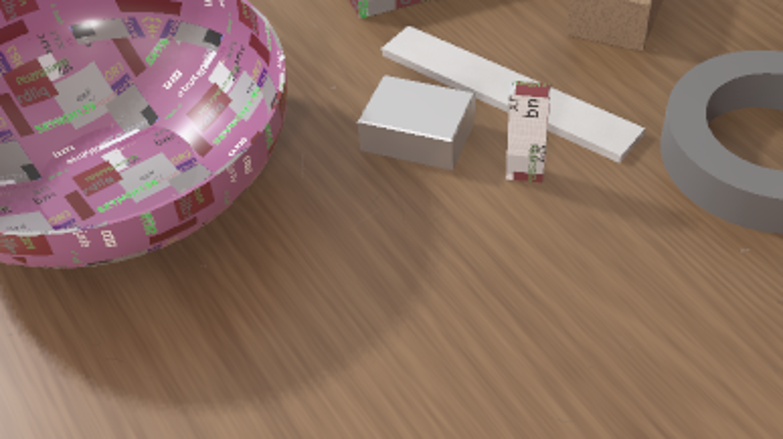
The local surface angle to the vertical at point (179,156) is 90 degrees.
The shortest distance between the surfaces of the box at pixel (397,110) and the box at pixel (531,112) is 27 mm.
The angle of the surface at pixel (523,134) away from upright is 0 degrees.
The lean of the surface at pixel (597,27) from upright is 0 degrees.
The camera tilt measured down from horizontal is 47 degrees.
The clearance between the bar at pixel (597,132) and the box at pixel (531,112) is 27 mm.
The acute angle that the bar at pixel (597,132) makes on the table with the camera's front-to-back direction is 48 degrees.
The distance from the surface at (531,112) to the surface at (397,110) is 80 mm.
